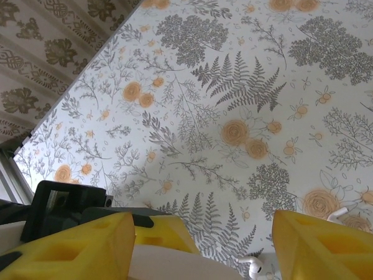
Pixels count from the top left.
[request] Is the stemmed earbud at column 255, row 267 positioned less than 40 cm from the arm's fingertips?
[reply] yes
